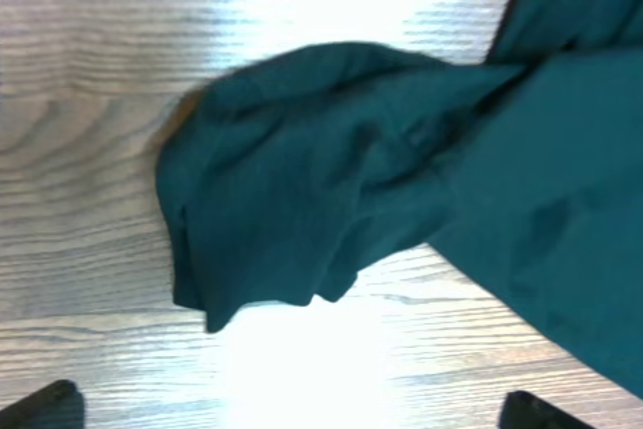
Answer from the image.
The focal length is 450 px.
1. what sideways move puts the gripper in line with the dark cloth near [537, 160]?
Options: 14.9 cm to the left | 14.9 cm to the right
14.9 cm to the right
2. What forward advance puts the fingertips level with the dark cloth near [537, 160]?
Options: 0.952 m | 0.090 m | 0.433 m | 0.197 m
0.197 m
